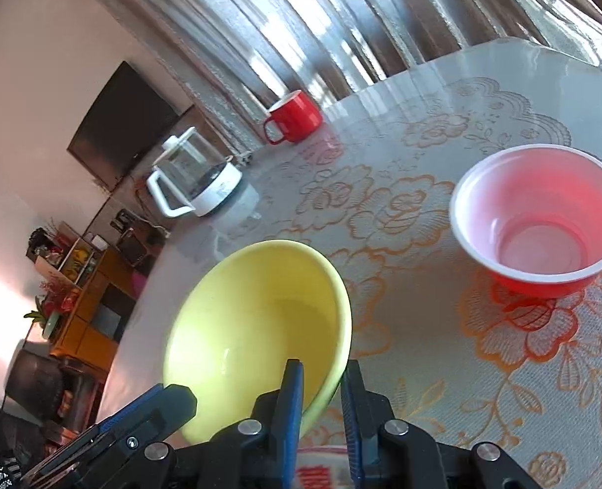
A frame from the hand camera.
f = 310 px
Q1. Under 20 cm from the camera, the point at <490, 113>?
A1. No

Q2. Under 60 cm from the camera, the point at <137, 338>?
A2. Yes

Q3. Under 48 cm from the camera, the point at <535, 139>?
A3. Yes

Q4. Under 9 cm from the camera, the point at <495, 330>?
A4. No

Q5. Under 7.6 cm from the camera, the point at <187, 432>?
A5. No

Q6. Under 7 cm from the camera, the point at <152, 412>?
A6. No

